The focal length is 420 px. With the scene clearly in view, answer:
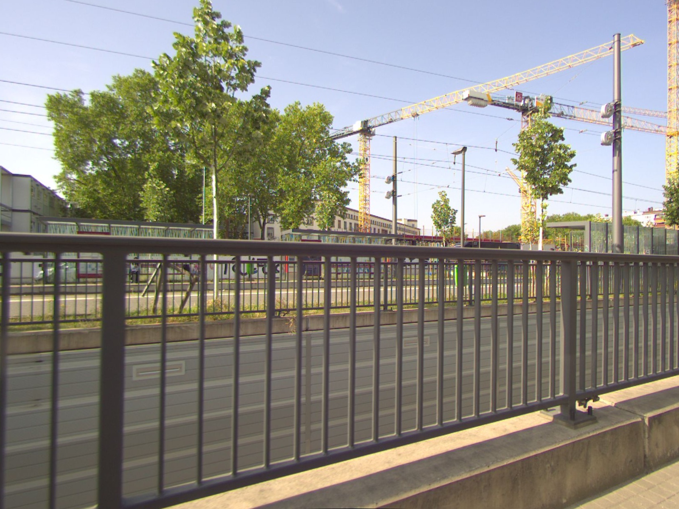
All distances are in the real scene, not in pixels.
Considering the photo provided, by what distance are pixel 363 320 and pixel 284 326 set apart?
68.2 inches

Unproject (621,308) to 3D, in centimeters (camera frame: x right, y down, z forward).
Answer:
(201, 37, 289)

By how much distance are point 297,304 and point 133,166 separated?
142 feet

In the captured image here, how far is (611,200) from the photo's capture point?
51.1 ft

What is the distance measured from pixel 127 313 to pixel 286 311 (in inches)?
101

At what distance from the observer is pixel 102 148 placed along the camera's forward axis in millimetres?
43357

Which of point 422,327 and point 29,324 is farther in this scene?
point 422,327

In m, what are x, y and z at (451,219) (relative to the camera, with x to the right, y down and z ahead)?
(8.49, -2.53, 31.21)

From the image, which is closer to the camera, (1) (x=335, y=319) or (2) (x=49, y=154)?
(1) (x=335, y=319)

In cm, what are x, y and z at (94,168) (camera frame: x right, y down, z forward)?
(-2574, -873, 4542)

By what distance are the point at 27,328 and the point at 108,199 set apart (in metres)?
46.2

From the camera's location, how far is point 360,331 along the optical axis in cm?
828

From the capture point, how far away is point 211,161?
841 cm

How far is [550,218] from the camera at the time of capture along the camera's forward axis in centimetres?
1750

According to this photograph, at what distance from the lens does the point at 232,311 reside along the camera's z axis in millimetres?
7770

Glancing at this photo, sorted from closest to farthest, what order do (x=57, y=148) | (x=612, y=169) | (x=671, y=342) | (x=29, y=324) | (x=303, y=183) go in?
(x=671, y=342)
(x=29, y=324)
(x=612, y=169)
(x=303, y=183)
(x=57, y=148)

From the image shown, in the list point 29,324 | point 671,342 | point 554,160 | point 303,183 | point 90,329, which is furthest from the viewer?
point 303,183

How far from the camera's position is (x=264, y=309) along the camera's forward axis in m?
8.13

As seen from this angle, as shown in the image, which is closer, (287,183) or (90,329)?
(90,329)

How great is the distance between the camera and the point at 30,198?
3724cm

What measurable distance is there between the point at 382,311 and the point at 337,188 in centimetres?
3487

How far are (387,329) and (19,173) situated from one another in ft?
130

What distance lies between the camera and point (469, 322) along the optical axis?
9.66 m
